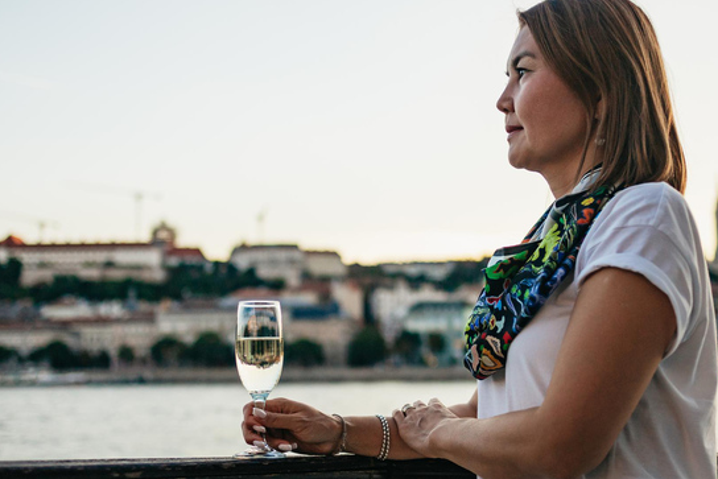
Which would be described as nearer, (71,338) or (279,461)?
(279,461)

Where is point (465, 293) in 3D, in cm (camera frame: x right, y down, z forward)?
(816, 416, 7510)

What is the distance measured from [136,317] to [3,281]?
42.1 feet

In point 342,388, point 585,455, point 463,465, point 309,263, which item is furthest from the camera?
point 309,263

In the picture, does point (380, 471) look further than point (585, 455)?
Yes

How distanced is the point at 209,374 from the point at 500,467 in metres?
58.2

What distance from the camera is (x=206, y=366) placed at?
198ft

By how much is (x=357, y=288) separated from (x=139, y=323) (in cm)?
1800

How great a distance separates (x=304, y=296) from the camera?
68.6 m

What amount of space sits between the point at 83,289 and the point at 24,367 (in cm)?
946

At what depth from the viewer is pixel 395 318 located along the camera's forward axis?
7363 cm

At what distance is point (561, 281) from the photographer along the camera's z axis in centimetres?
88

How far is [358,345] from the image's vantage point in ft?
203

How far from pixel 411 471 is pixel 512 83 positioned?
0.45 m

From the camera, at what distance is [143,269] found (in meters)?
72.2

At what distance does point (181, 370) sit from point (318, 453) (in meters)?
60.8

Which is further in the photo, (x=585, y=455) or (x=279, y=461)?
(x=279, y=461)

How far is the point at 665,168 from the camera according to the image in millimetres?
910

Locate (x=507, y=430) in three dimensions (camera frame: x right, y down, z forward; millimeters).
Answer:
(135, 174, 882)

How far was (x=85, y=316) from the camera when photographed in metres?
65.6

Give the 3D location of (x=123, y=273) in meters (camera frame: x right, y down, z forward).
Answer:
(-16.98, 2.49, 71.53)

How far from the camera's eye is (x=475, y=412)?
1166 mm

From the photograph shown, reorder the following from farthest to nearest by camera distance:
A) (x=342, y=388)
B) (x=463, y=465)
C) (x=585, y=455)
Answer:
(x=342, y=388) > (x=463, y=465) > (x=585, y=455)
